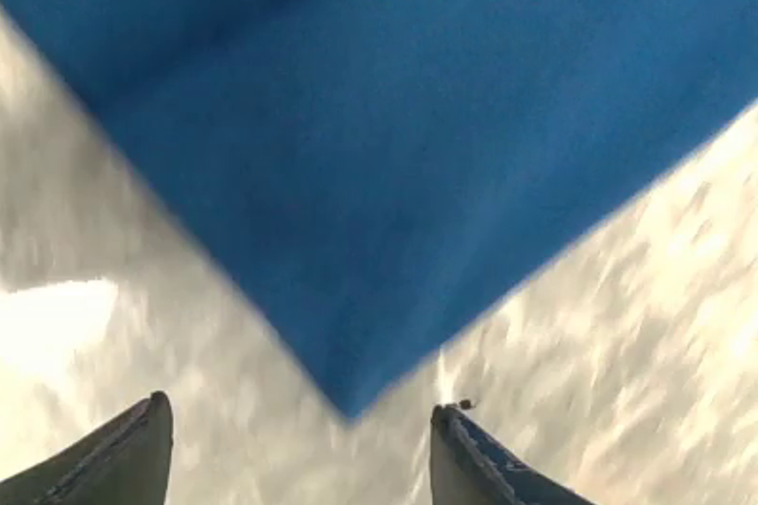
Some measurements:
[request] What's the straight-line gap from fingertip to the blue t-shirt at (446, 98)? Answer in centimeters. Just the number.
[reply] 8.8
